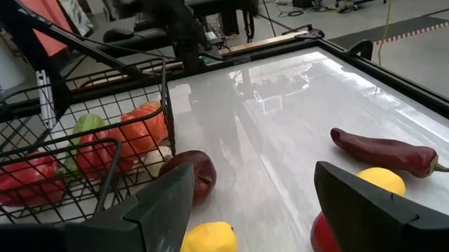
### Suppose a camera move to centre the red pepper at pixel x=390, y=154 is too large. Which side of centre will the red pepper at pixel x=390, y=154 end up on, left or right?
Left

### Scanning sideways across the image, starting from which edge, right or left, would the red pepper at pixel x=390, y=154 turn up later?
Left

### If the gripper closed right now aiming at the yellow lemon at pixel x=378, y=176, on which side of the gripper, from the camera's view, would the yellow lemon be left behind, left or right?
Right

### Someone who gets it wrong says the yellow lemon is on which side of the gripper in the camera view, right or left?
Left

